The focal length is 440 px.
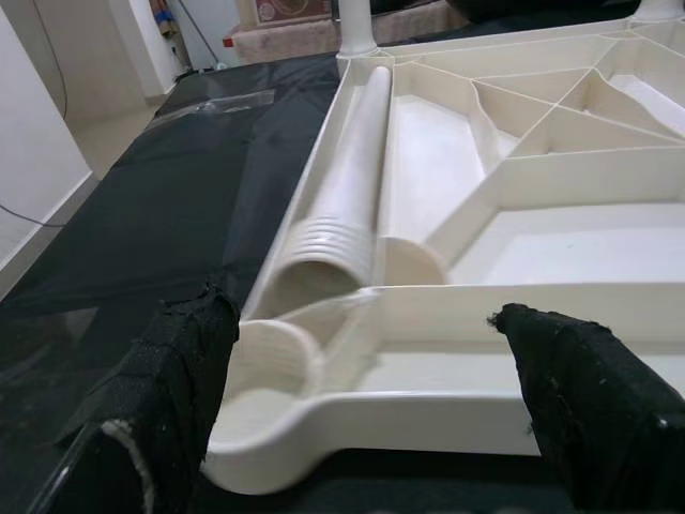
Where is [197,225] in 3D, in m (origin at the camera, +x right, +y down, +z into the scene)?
(-0.112, -0.026, 0.324)

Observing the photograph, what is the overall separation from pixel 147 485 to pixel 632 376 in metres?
0.07

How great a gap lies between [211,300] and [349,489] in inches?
3.13

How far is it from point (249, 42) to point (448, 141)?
2.794 feet

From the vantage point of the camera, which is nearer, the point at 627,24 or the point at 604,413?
the point at 604,413

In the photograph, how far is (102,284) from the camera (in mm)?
278

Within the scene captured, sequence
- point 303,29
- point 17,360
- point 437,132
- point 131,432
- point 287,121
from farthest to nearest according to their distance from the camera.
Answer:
point 303,29 → point 287,121 → point 437,132 → point 17,360 → point 131,432

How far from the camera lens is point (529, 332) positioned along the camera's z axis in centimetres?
9.0

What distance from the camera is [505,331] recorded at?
0.10 meters

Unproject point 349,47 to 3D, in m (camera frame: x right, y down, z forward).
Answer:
(0.002, -0.251, 0.513)

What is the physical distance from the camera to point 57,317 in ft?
0.84

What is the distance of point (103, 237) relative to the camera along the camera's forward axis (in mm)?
326

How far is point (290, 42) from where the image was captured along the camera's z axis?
99.5 centimetres

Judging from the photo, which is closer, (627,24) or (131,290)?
(131,290)

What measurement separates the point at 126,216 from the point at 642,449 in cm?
36.6

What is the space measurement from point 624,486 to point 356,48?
1.728ft

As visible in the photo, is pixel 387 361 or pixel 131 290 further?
pixel 131 290

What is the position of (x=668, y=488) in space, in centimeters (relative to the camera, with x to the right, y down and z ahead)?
(4.4, 3.1, 6.1)

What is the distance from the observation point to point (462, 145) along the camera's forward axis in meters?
0.31

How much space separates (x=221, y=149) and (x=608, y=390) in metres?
0.42

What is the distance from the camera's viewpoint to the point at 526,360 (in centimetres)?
9.2

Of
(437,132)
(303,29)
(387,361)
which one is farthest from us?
(303,29)

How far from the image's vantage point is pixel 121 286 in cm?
27.5
